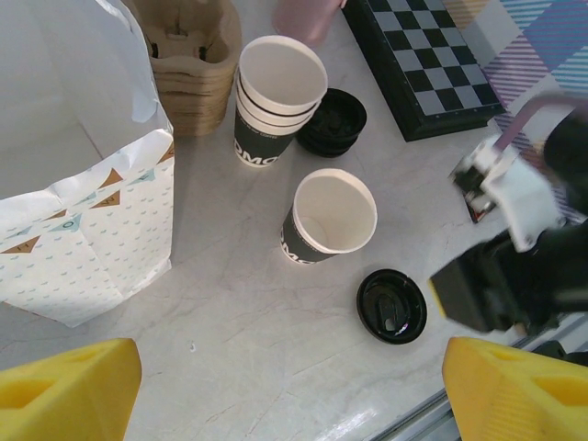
Carrying the white paper bag @ (86, 241) to the black lid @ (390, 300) means a horizontal move to the right in the frame.
the paper cup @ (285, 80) is the destination; in depth from the camera, the white paper bag @ (86, 241) goes farther
toward the black lid, the camera-relative depth direction for the white paper bag @ (86, 241): farther
Carrying the paper cup to the white paper bag @ (86, 241) means a horizontal move to the left in the frame.
The paper cup is the target; the vertical direction the white paper bag @ (86, 241) needs to travel in the image is up.
Looking at the image, the paper cup is positioned relative to the black lid in this vertical direction: up.
